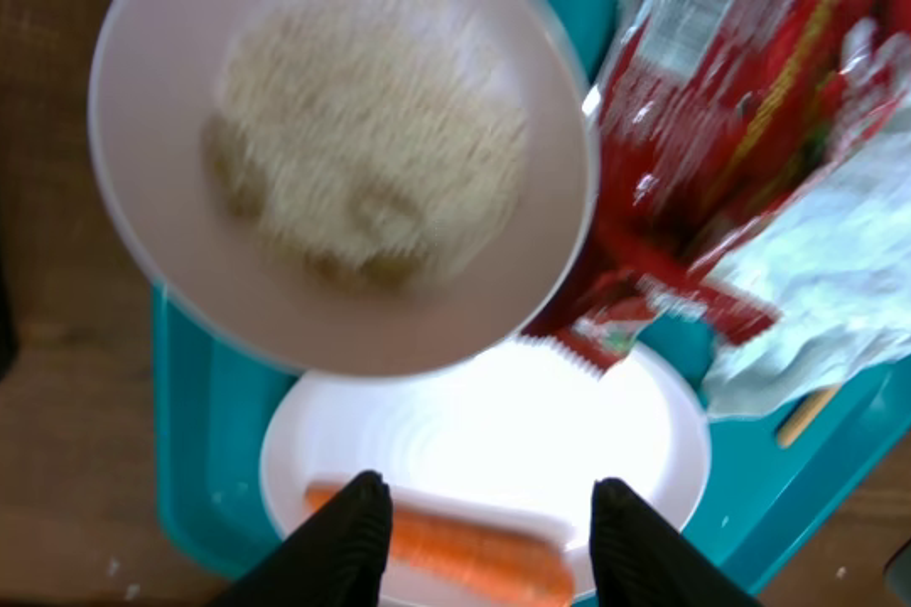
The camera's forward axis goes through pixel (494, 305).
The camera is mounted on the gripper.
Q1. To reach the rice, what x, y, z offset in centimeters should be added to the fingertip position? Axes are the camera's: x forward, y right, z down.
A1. [6.3, -3.6, -8.3]

